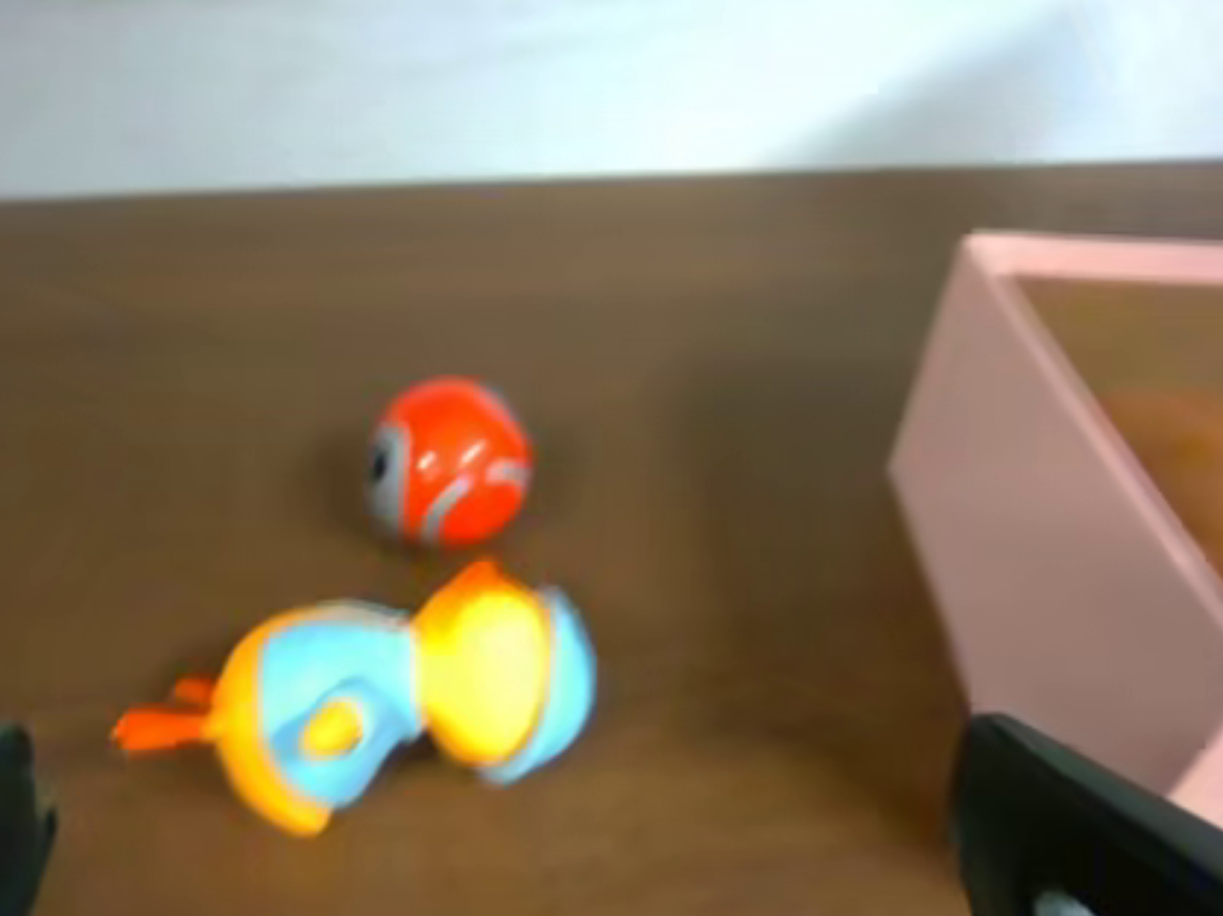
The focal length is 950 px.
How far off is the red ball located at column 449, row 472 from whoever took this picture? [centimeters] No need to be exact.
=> 31cm.
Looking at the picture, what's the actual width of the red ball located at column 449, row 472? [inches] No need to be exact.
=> 2in.
